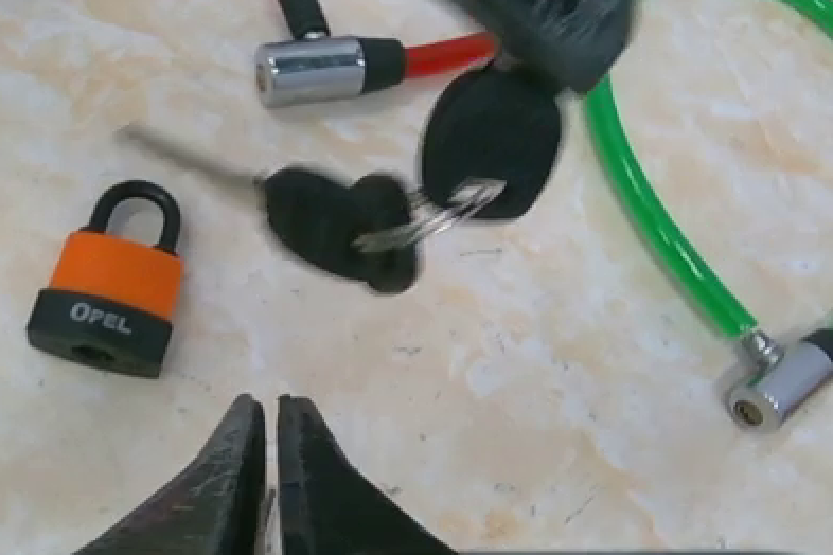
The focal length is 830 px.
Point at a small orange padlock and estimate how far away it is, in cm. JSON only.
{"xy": [102, 310], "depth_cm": 27.2}
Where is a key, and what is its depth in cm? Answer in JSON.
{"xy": [494, 126], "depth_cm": 12.0}
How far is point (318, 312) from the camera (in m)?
0.315
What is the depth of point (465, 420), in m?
0.311
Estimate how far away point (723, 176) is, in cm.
38.6
